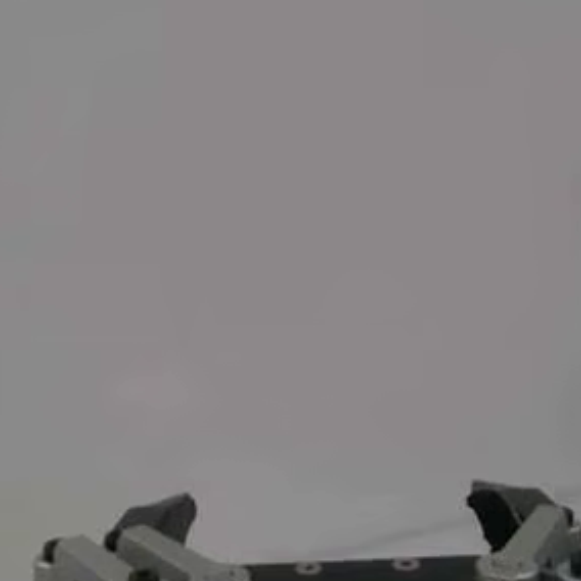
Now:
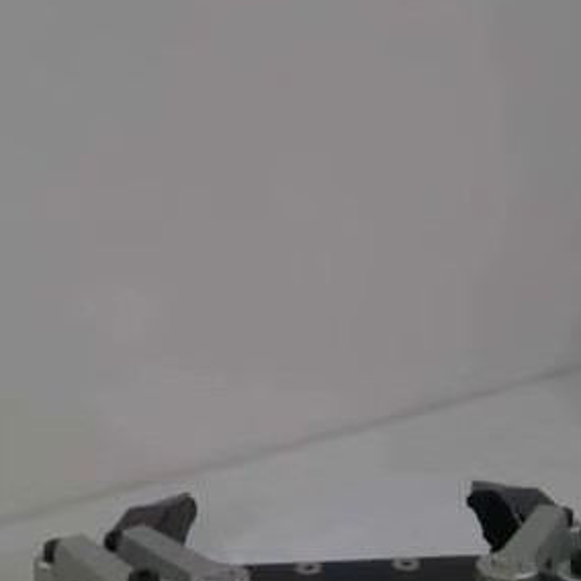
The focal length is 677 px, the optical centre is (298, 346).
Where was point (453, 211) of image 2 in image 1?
[536, 303]
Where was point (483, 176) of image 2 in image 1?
[571, 266]
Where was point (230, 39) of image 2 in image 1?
[298, 124]
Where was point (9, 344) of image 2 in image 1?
[63, 432]
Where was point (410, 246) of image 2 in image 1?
[488, 339]
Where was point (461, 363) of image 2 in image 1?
[543, 464]
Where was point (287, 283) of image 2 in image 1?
[354, 376]
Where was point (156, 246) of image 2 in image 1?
[216, 335]
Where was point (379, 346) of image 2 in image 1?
[452, 444]
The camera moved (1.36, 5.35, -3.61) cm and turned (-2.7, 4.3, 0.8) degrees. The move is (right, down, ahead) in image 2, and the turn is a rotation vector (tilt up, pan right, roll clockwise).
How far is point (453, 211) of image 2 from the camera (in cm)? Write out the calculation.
Same point in image 1: (536, 303)
Lens distortion: small
Without the rotation = (536, 303) rotated by (2.7, -4.3, -0.8) degrees = (480, 269)
Disparity in y = 269 − 211 = 58 px
Pixels from centre = 269 − 346 = -77 px
Depth = (focal length × move down − pixels from centre × move ahead) / disparity = (677 × 5.35 − (-77) × (-3.61)) / 58 = (3621.95 − 277.97) / 58 = 3343.98 / 58 = 57.7 cm
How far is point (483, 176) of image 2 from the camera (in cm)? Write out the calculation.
Same point in image 1: (571, 266)
Lens distortion: small
Without the rotation = (571, 266) rotated by (2.7, -4.3, -0.8) degrees = (514, 233)
Disparity in y = 233 − 176 = 57 px
Pixels from centre = 233 − 346 = -113 px
Depth = (focal length × move down − pixels from centre × move ahead) / disparity = (677 × 5.35 − (-113) × (-3.61)) / 57 = (3621.95 − 407.93) / 57 = 3214.02 / 57 = 56.4 cm
